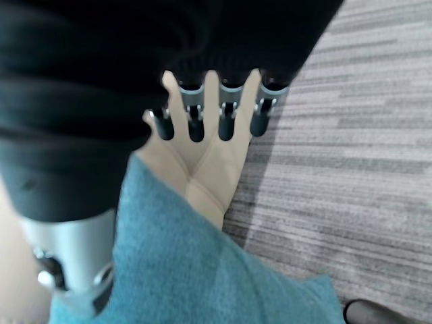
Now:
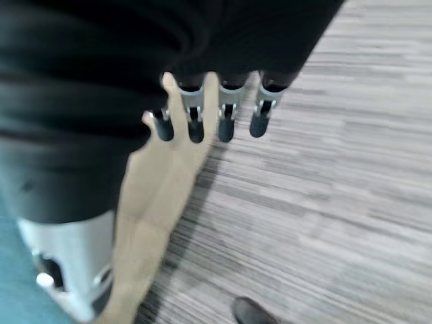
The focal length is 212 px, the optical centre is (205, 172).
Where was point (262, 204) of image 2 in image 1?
[351, 167]
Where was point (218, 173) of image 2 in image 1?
[275, 143]
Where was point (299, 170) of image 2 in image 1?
[392, 119]
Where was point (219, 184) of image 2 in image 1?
[279, 155]
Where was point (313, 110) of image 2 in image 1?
[386, 57]
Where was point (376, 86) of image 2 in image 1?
out of view
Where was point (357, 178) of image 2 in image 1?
out of view
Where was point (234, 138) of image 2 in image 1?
[288, 104]
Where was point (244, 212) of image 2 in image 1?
[325, 181]
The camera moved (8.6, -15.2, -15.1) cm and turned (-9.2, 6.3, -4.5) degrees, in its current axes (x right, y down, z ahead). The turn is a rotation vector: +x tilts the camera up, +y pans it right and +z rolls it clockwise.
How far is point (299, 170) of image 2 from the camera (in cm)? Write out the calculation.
In image 1: (392, 119)
Lens distortion: small
Corrected for the turn = (392, 119) rotated by (9.2, -6.3, 4.5) degrees = (366, 101)
Parallax in y = 101 - 170 = -69 px
Pixels from centre = 101 - 172 = -71 px
Depth = (focal length * move down - pixels from centre * move ahead) / parallax = (212 * (-15.2) - (-71) * (-15.1)) / (-69) = (-3222.4 - 1072.1) / (-69) = -4294.5 / (-69) = 62.2 cm
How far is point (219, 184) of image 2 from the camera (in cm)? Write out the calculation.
In image 1: (279, 155)
Lens distortion: small
Corrected for the turn = (279, 155) rotated by (9.2, -6.3, 4.5) degrees = (258, 126)
Parallax in y = 126 - 184 = -58 px
Pixels from centre = 126 - 172 = -46 px
Depth = (focal length * move down - pixels from centre * move ahead) / parallax = (212 * (-15.2) - (-46) * (-15.1)) / (-58) = (-3222.4 - 694.6) / (-58) = -3917 / (-58) = 67.5 cm
